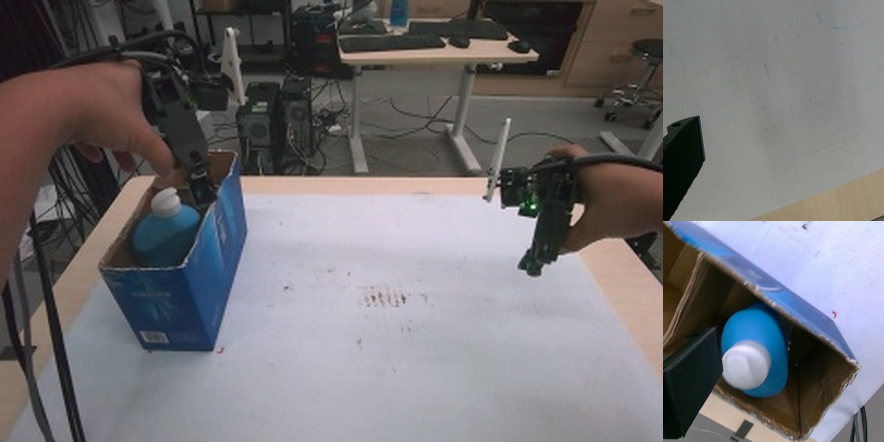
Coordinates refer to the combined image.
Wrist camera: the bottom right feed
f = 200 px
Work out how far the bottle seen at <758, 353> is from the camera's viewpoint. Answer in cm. 13.5 cm.
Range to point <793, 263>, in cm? 30.5 cm.
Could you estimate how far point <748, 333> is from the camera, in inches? 5.9 in.
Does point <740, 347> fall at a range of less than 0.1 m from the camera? No.
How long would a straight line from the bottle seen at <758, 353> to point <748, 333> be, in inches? 0.8 in.
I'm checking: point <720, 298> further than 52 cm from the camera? No.
